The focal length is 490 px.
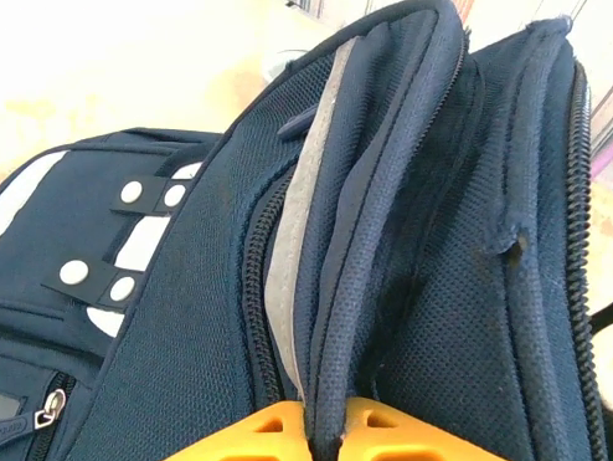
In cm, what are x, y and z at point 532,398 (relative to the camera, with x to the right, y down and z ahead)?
(3.3, 2.4, 6.8)

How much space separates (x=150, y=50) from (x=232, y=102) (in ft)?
0.393

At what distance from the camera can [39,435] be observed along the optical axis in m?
0.241

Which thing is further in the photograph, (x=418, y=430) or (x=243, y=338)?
(x=243, y=338)

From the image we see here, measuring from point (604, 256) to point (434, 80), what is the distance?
46.0cm

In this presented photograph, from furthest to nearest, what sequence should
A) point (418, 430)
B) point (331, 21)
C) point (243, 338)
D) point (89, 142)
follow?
1. point (331, 21)
2. point (89, 142)
3. point (243, 338)
4. point (418, 430)

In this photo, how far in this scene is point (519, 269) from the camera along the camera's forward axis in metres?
0.073

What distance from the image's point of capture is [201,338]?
5.08 inches

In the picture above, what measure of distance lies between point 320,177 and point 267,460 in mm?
50

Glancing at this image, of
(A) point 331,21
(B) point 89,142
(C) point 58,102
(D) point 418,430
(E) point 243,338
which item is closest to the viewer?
(D) point 418,430

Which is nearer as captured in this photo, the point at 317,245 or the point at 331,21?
the point at 317,245

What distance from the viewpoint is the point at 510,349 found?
0.234ft

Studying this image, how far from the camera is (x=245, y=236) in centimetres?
12.7

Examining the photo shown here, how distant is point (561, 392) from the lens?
0.229 ft

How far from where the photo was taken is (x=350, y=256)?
0.076m

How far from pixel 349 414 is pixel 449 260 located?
3.2 cm

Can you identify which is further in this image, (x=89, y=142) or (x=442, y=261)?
(x=89, y=142)

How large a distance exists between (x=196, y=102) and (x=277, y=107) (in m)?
0.382

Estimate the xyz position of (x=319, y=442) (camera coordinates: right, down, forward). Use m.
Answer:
(0.002, 0.032, 0.072)

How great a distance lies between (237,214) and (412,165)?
0.057 metres

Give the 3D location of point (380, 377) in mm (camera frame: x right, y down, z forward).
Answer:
(14, 27, 88)

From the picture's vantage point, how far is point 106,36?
0.580 meters

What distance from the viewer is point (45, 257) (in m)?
0.301
